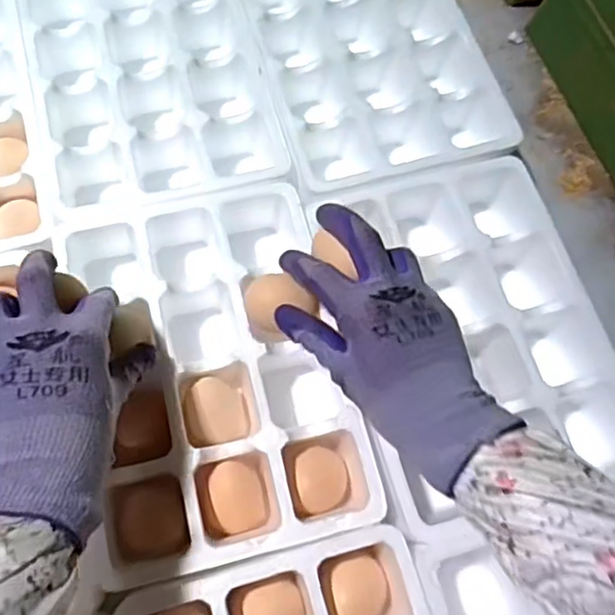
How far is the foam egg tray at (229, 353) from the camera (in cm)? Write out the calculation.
Opposite edges: (157, 215), (248, 557)
Actual size: about 25.9 cm
Size in pixels = sqrt((248 - 157)^2 + (557 - 215)^2) = 354 px
Focal length: about 640 px
Depth = focal length * actual size / size in pixels = 640 * 25.9 / 354 = 46.8 cm
